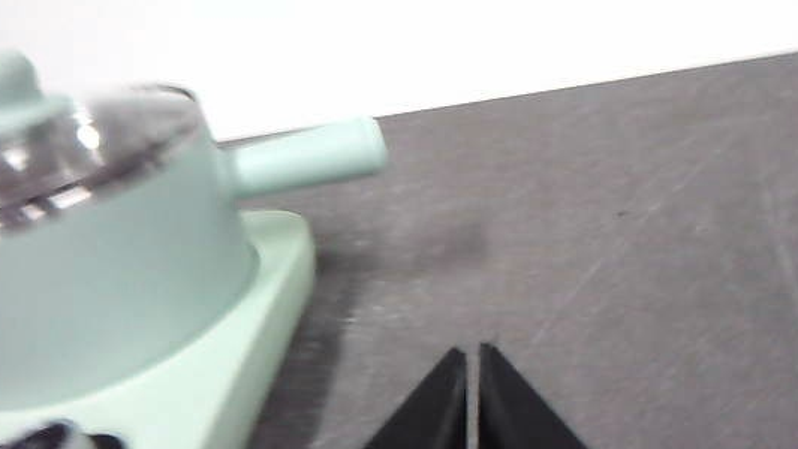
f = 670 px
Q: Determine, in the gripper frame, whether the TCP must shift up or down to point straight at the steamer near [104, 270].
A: down
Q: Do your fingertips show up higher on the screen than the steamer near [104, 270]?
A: no
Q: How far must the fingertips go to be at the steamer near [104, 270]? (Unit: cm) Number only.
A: 22.0
